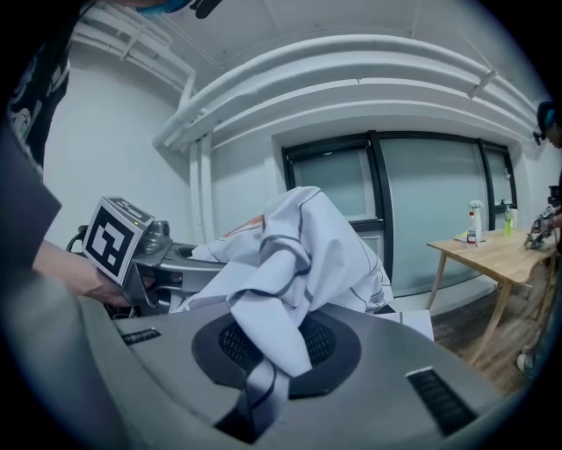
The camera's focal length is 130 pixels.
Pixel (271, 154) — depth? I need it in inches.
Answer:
40.8 in
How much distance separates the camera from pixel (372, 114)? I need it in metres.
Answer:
0.726 m
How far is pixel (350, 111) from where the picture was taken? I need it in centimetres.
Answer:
78.1 cm
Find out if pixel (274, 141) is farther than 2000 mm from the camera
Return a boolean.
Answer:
false
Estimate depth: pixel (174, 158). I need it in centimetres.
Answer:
115.0 cm
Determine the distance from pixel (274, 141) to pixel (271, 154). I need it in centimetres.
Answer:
16.5 cm
